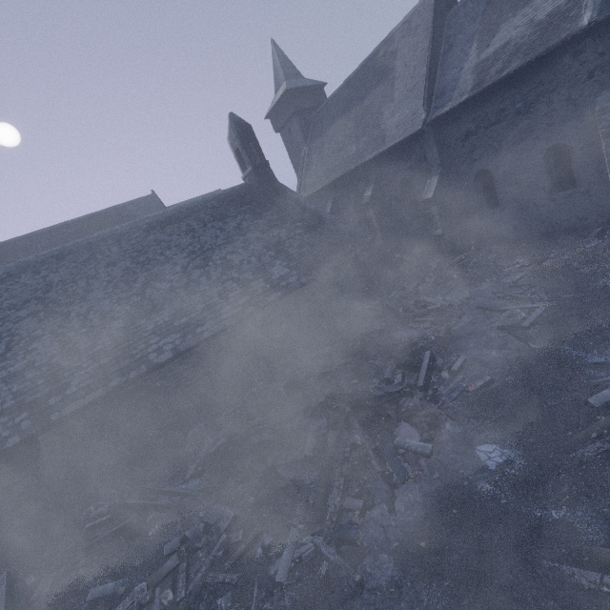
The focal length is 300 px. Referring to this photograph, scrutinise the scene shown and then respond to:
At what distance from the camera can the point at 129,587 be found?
6.02 metres

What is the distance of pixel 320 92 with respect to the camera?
86.7 feet

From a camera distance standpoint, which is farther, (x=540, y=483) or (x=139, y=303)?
(x=139, y=303)

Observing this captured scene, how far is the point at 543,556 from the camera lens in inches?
155

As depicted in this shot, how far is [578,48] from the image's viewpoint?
10.3m

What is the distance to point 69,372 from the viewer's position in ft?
35.6

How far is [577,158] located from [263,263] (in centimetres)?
1328

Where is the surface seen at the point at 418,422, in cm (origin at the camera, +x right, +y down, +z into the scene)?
(267, 276, 714)

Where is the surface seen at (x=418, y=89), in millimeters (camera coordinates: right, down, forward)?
(5809, -11010, 15555)

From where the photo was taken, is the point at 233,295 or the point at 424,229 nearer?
the point at 233,295

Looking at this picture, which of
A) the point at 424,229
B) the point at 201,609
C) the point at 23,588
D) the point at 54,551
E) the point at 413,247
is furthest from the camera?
the point at 413,247

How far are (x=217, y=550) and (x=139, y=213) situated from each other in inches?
1096

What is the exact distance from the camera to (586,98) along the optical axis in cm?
1067

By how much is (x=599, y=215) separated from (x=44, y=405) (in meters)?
21.3

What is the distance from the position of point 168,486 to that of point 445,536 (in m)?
7.14

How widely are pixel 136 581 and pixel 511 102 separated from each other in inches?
751

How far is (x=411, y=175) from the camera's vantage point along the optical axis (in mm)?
16953

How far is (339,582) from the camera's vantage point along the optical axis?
15.0 feet

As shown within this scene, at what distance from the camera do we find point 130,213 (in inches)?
1054

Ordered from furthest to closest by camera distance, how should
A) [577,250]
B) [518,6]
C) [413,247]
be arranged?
1. [413,247]
2. [518,6]
3. [577,250]

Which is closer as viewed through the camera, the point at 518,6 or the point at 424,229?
the point at 518,6

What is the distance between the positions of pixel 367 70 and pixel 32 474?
26.3m

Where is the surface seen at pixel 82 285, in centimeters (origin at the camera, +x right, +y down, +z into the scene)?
(-989, -87, 1355)
